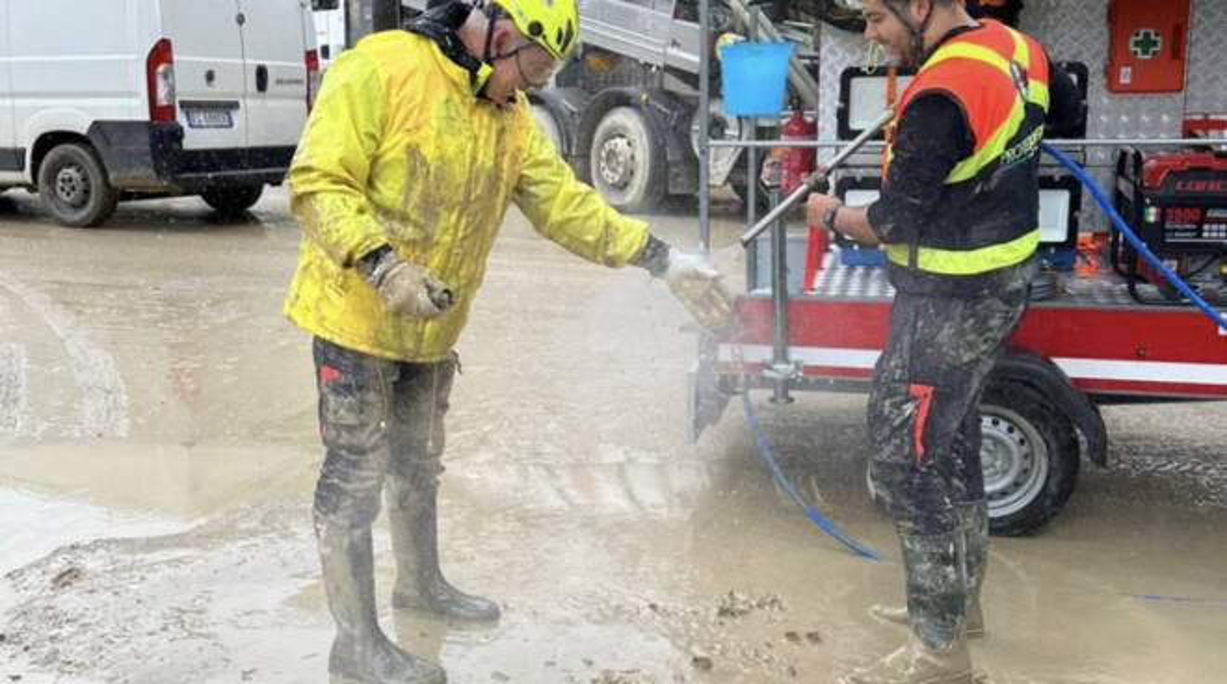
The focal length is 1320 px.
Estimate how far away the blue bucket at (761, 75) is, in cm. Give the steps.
Edge pixels: (756, 41), (756, 117)
Actual size ≈ 28.7 cm
Size in the image = 117 - 41 = 76 px
Distance = focal length · actual size / size in the image = 1320 · 28.7 / 76 = 498.5 cm
